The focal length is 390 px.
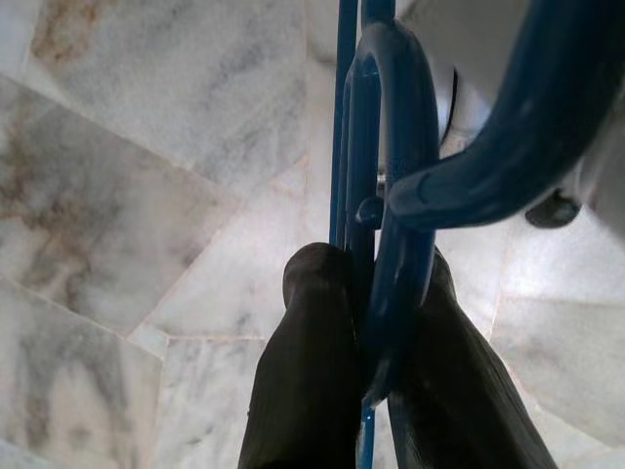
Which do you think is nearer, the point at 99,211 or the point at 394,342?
the point at 394,342

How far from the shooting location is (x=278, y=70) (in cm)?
56.1

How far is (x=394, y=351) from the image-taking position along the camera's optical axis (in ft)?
0.217

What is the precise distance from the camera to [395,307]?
0.064m

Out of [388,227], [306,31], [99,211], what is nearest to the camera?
[388,227]

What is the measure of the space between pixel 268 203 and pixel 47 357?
487mm

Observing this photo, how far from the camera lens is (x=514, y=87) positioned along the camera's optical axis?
52mm

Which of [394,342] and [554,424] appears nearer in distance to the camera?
[394,342]

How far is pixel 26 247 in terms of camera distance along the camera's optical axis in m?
0.650

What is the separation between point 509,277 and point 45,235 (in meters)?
0.746

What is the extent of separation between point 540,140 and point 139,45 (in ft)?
2.131

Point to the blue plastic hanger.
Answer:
(391,157)

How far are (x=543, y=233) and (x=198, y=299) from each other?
1.778ft

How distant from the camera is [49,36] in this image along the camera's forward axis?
0.573 m

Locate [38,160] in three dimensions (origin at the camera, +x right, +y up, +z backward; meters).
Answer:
(-0.441, 0.125, -0.619)

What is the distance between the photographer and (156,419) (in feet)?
2.294

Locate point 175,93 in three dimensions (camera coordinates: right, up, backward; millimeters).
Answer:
(-206, 216, -578)

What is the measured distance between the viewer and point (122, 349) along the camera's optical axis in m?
0.673
